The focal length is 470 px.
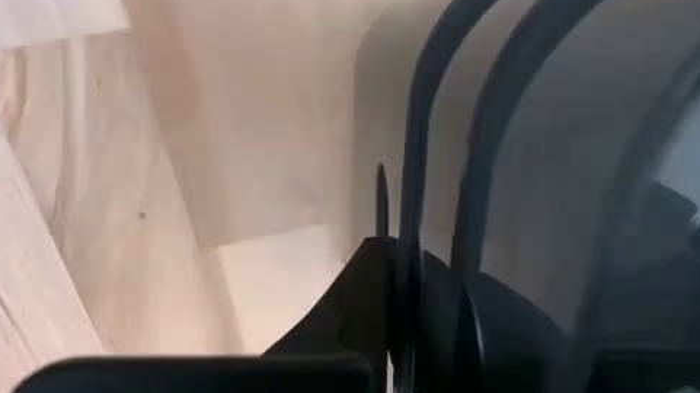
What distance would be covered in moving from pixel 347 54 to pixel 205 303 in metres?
0.106

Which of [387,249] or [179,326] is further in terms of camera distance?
[179,326]

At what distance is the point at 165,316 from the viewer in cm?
18.0

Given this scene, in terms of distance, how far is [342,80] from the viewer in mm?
156

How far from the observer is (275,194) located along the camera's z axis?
168mm

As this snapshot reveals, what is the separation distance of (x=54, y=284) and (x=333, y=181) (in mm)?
105

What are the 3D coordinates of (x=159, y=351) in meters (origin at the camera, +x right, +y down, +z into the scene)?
(-0.074, 0.060, 0.186)

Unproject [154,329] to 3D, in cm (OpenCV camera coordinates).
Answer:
(-7.4, 5.1, 18.1)

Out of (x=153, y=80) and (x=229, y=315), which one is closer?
(x=153, y=80)

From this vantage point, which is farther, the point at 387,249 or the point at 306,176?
the point at 306,176

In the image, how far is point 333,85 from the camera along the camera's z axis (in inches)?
6.14

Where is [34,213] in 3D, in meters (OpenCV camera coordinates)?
(-0.104, 0.005, 0.155)

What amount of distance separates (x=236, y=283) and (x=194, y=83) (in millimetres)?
76

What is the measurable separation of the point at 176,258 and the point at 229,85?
0.066 meters

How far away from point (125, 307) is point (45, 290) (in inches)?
1.07

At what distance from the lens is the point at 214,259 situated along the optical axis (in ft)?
0.571

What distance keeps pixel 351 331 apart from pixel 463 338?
0.050 feet

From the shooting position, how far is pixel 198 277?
17.6cm

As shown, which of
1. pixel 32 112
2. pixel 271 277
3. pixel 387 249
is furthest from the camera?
pixel 271 277

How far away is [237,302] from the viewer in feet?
0.601

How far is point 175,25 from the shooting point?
14.0 cm

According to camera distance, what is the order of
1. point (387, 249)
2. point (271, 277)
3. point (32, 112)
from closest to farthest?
1. point (387, 249)
2. point (32, 112)
3. point (271, 277)

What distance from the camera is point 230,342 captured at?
0.190 meters
